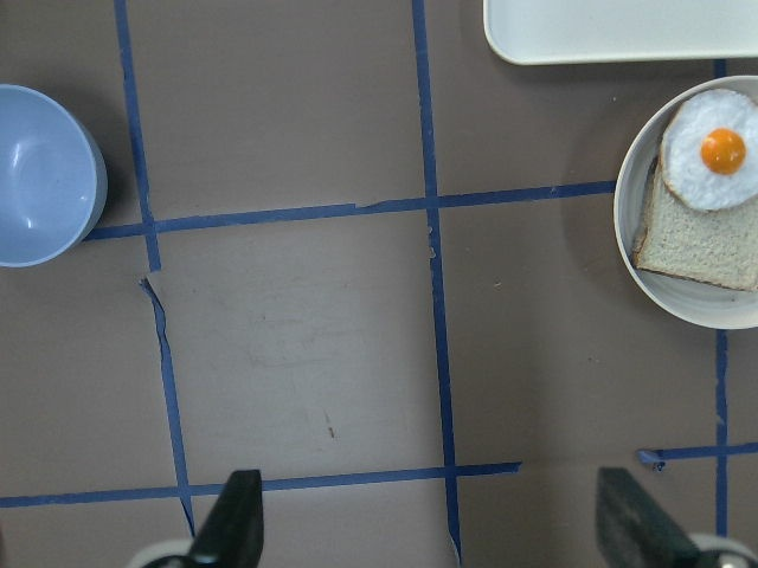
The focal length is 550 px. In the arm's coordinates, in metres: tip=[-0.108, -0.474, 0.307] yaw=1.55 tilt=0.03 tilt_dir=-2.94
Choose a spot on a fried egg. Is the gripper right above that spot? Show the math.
Fried egg: pixel (708, 147)
Spot straight below the gripper: (402, 323)
Offset right in the picture ≈ 0.236 m
Offset up in the picture ≈ 0.138 m
Picture right, in the arm's axes = (cos(yaw), sin(yaw)) = (cos(1.55), sin(1.55)) = (0.021, 1.000)
Picture up, in the arm's axes = (-sin(yaw), cos(yaw)) = (-1.000, 0.021)
Move = offset right · picture right + offset up · picture up = 0.236 · (0.021, 1.000) + 0.138 · (-1.000, 0.021) = (-0.133, 0.239) m
Target = tip + move = (-0.108, -0.474) + (-0.133, 0.239) = (-0.241, -0.235) m
Distance to move = √((-0.133)² + 0.239²) = 0.274 m
Lined up (within 0.02 m)? 0.274 ≥ 0.02, so no
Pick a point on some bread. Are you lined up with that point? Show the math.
Bread: pixel (708, 247)
Spot straight below the gripper: (402, 323)
Offset right in the picture ≈ 0.246 m
Offset up in the picture ≈ 0.061 m
Picture right, in the arm's axes = (cos(yaw), sin(yaw)) = (cos(1.55), sin(1.55)) = (0.021, 1.000)
Picture up, in the arm's axes = (-sin(yaw), cos(yaw)) = (-1.000, 0.021)
Move = offset right · picture right + offset up · picture up = 0.246 · (0.021, 1.000) + 0.061 · (-1.000, 0.021) = (-0.056, 0.247) m
Target = tip + move = (-0.108, -0.474) + (-0.056, 0.247) = (-0.164, -0.227) m
Distance to move = √((-0.056)² + 0.247²) = 0.253 m
Lined up (within 0.02 m)? 0.253 ≥ 0.02, so no
